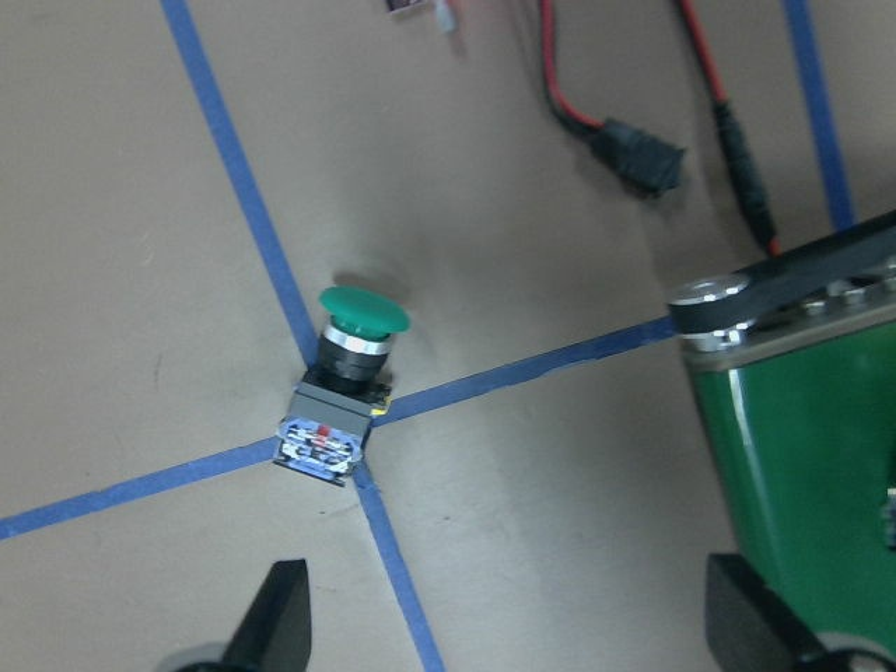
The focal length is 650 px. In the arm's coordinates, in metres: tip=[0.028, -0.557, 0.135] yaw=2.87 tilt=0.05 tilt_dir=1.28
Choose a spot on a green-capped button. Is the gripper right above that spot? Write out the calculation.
Green-capped button: at (361, 314)
Where the gripper would land: (480, 411)
Error right in the image ~ -0.047 m
Error up in the image ~ 0.051 m
Image right, in the arm's axes = (cos(yaw), sin(yaw)) = (cos(2.87), sin(2.87)) = (-0.963, 0.268)
Image up, in the arm's axes = (-sin(yaw), cos(yaw)) = (-0.268, -0.963)
Move = error right * image right + error up * image up = -0.047 * (-0.963, 0.268) + 0.051 * (-0.268, -0.963) = (0.032, -0.062) m
New position = tip + move = (0.028, -0.557) + (0.032, -0.062) = (0.060, -0.619) m
Length of the move = sqrt(0.032**2 + (-0.062)**2) = 0.070 m
Lined up (within 0.02 m)? 0.070 >= 0.02, so no
